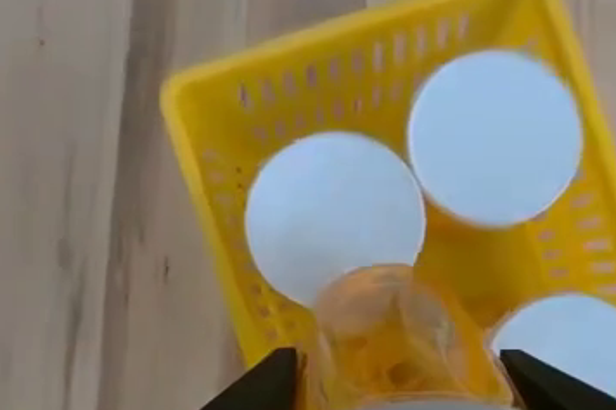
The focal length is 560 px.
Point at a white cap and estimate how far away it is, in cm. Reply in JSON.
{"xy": [495, 127], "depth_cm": 14.1}
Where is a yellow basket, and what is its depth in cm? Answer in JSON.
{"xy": [331, 76], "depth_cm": 16.3}
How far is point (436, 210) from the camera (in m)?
0.144
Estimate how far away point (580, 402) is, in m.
0.081
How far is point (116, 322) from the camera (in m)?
0.205
